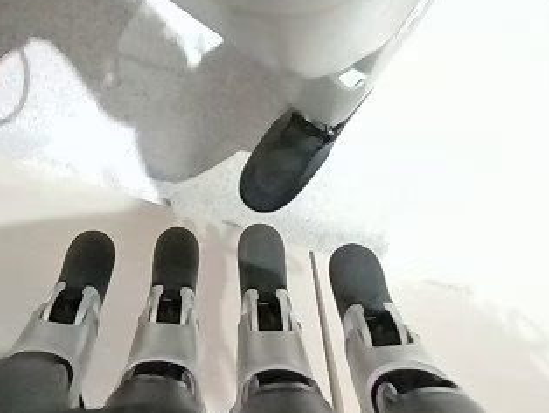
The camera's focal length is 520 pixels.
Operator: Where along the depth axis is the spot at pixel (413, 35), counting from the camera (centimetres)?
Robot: That's 58.3 cm.
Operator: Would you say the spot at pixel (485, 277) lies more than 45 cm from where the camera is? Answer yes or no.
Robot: Yes.
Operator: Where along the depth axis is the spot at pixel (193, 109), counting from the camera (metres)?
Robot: I'd say 0.568 m.
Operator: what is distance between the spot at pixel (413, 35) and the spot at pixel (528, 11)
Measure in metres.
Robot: ~0.103 m
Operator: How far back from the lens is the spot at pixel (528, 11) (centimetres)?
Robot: That's 57.6 cm.
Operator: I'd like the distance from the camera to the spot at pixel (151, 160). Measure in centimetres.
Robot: Maybe 57.2 cm.
